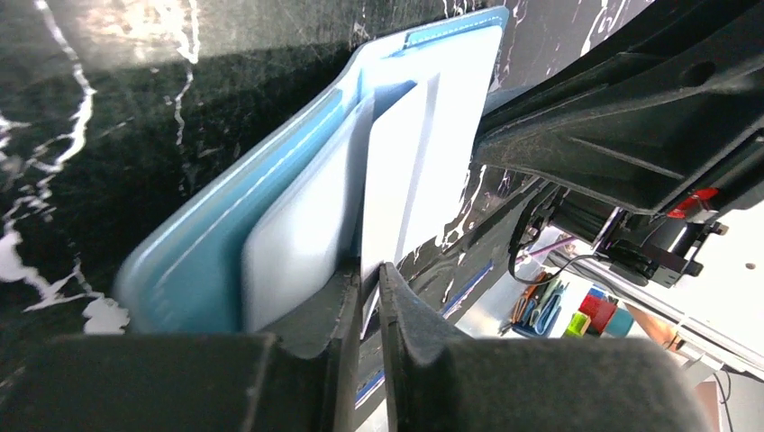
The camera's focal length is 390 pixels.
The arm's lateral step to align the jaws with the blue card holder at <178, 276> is 0.039 m left.
